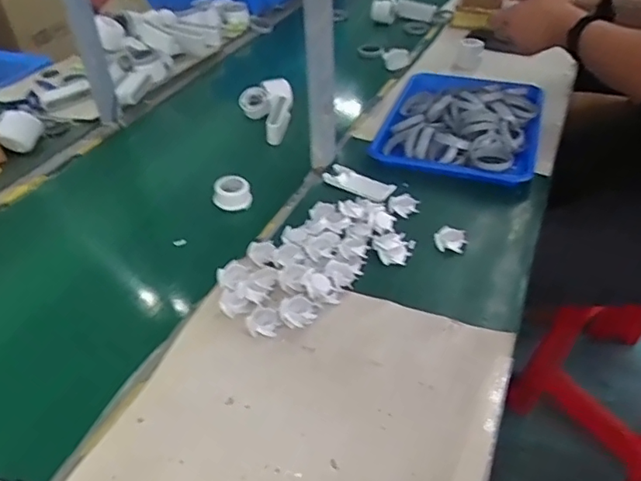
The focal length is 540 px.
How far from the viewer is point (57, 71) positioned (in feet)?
3.831

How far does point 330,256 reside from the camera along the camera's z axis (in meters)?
0.673

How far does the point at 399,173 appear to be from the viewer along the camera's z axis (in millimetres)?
811

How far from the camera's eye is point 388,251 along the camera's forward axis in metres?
0.684

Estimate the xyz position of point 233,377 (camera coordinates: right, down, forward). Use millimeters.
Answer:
(-89, 141, 559)

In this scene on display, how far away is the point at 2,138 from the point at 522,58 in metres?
0.943

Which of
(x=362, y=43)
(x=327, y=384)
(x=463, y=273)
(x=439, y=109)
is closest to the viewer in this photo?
(x=327, y=384)

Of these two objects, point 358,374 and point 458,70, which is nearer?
point 358,374

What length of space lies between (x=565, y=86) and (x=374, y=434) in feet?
2.645

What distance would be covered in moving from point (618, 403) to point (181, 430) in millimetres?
1209

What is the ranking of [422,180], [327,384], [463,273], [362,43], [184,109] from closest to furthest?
1. [327,384]
2. [463,273]
3. [422,180]
4. [184,109]
5. [362,43]

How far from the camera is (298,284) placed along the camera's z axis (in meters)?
0.628

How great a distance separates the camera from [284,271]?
25.48 inches

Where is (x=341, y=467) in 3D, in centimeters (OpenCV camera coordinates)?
(1.8, 20.0, 48.1)

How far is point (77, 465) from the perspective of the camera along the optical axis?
486mm

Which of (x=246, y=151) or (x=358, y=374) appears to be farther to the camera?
(x=246, y=151)

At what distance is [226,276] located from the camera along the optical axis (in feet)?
2.138

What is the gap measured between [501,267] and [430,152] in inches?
9.94

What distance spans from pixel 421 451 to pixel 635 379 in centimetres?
110.3

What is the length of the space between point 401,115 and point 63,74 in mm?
735

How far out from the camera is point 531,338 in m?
1.150

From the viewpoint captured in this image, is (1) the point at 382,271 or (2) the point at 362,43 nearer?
(1) the point at 382,271

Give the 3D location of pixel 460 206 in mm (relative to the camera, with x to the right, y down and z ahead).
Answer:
(199, -48, 773)
